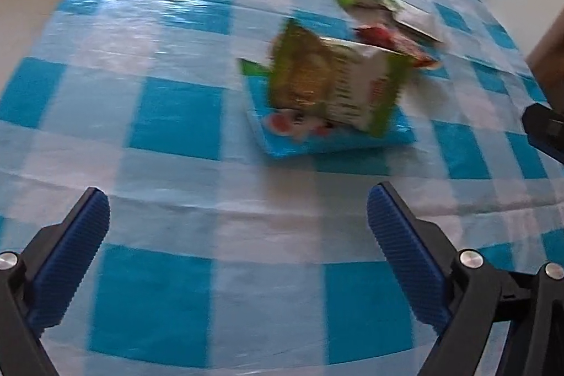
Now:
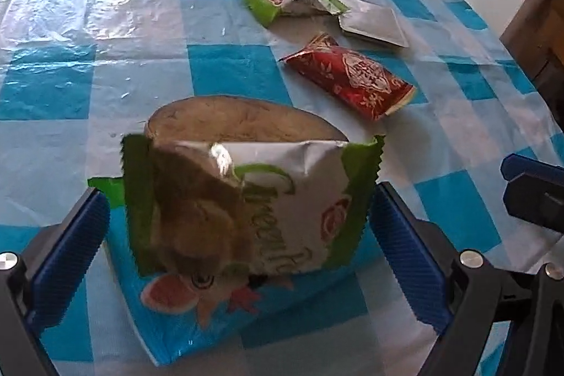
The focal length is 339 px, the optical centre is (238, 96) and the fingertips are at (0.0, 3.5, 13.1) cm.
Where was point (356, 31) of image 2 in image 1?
[405, 24]
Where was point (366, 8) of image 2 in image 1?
[416, 12]
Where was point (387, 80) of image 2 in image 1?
[420, 53]
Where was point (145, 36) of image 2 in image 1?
out of view
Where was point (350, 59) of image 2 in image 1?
[398, 36]
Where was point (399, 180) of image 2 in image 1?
[421, 114]
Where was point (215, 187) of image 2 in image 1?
[322, 49]
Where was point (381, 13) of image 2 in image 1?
[427, 17]
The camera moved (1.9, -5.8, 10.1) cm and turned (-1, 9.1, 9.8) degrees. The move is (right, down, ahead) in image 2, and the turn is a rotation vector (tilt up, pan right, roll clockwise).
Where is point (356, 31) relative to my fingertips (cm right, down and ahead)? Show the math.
In image 1: (405, 24)
Lens distortion: too large to triangulate
Depth by eye: about 24.6 cm
Right of the camera: about 9.0 cm
Down from the camera: about -5.0 cm
From the fingertips = (right, down, depth) - fingertips = (9.0, -5.0, 24.6) - (0.0, 3.5, 13.1) = (9.0, -8.5, 11.5) cm
Is that point where the fingertips would close? no
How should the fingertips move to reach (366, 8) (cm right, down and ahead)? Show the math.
In image 1: (416, 12)
Lens distortion: too large to triangulate
Depth by eye: about 27.3 cm
Right of the camera: about 11.2 cm
Down from the camera: about -7.6 cm
From the fingertips = (right, down, depth) - fingertips = (11.2, -7.6, 27.3) - (0.0, 3.5, 13.1) = (11.2, -11.1, 14.2) cm
Is that point where the fingertips would close? no
